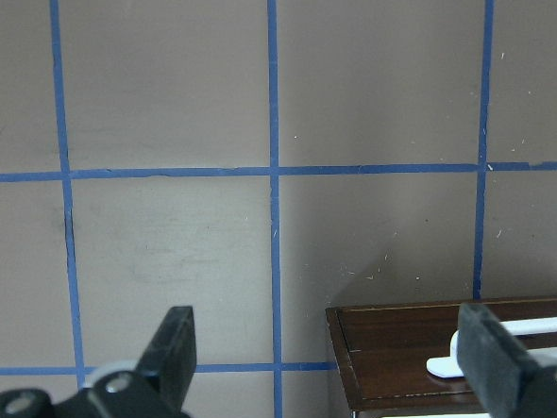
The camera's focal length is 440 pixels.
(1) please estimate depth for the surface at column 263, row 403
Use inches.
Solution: 21.4in
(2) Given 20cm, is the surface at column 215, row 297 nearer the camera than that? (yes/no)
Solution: No
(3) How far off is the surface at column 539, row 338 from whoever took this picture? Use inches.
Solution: 15.6in
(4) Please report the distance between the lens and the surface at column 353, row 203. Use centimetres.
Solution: 51.0cm
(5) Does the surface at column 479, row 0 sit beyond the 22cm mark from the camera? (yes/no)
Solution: Yes
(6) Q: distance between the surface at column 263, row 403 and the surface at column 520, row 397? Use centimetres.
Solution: 50.7cm
